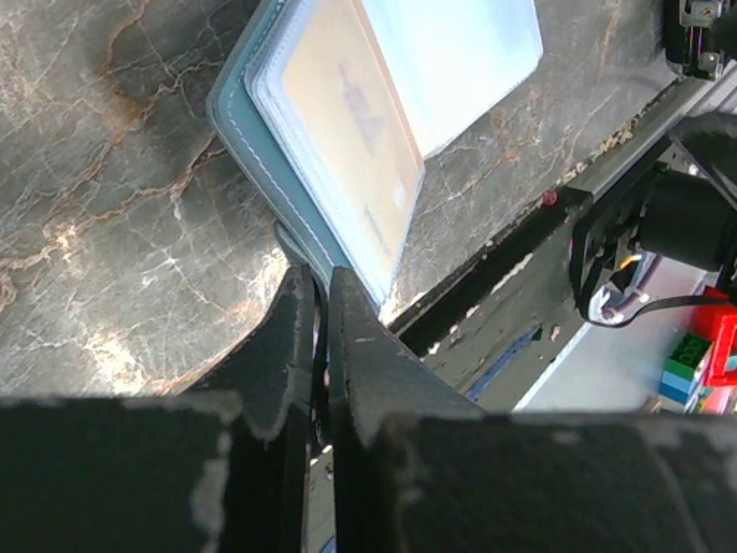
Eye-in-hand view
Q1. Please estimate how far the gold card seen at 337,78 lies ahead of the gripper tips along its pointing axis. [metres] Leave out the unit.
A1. 0.056

